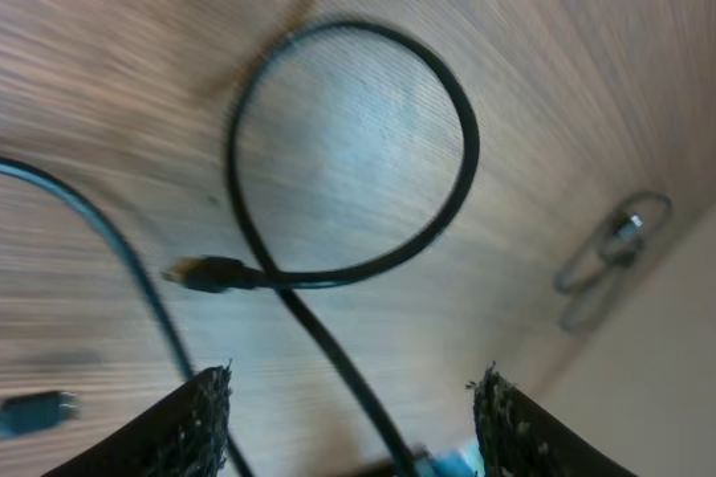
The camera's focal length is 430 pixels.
Q1. What is the projected distance from the fingertips to the small plug located at column 206, row 273 along the approach direction in centimetres? Round it.
A1. 7 cm

Q2. Relative to the TCP, is the small plug located at column 206, row 273 off to the right?
A2. No

